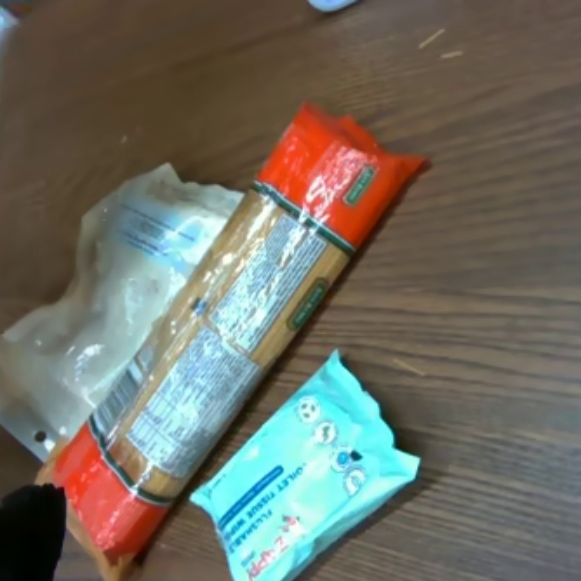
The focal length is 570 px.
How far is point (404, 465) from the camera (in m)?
0.258
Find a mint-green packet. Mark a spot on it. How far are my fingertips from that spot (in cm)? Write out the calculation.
Where the fingertips would meet: pixel (331, 517), depth ≈ 9.5 cm
Mint-green packet: pixel (320, 468), depth ≈ 27.3 cm
Ahead = object depth − fingertip depth = 27.3 − 9.5 = 17.8 cm
Right of the fingertips ≈ -0.5 cm
Down from the fingertips ≈ 4.2 cm
Distance = √(ahead² + right² + down²) = √(17.8² + (-0.5)² + 4.2²) = 18.3 cm
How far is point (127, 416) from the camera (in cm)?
34.3
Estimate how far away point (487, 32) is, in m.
0.334
